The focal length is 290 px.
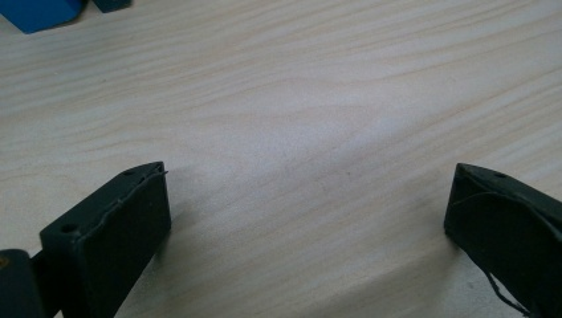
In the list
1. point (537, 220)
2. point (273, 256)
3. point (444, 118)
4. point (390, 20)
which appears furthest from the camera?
point (390, 20)

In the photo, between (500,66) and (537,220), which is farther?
(500,66)

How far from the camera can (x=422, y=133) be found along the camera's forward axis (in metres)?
0.112

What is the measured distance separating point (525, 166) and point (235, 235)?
0.355 feet

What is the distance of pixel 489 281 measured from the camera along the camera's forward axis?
0.088 m

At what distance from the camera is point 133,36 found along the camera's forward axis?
0.138m

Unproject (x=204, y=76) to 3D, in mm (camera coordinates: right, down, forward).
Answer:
(-33, -36, 126)

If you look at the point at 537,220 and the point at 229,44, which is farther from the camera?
the point at 229,44

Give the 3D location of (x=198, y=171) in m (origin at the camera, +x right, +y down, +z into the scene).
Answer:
(-0.030, 0.005, 0.106)

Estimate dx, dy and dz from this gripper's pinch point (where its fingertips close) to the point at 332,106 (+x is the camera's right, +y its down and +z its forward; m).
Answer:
(0.012, -0.029, 0.004)

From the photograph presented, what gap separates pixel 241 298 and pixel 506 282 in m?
0.068

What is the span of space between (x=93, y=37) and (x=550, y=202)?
0.181 metres

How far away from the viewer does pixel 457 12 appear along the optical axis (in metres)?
0.143

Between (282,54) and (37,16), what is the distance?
118 mm

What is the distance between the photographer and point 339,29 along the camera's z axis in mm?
138

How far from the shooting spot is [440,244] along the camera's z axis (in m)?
0.093

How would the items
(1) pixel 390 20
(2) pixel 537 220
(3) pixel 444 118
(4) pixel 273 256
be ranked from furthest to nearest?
(1) pixel 390 20 → (3) pixel 444 118 → (4) pixel 273 256 → (2) pixel 537 220

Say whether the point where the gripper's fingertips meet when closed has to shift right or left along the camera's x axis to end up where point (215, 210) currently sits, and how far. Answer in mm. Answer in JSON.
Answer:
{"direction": "left", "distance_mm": 32}

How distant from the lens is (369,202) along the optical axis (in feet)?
0.327

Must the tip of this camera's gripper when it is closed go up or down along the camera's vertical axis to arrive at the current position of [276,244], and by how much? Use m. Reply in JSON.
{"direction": "down", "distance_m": 0.020}

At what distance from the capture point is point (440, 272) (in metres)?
0.089

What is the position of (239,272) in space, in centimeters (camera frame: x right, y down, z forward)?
(-1.3, 3.6, 9.0)

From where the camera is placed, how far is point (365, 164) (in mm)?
106

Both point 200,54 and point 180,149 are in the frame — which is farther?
point 200,54

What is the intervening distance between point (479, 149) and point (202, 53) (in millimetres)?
123

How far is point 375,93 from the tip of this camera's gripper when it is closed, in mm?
47

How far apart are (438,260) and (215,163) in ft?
0.269
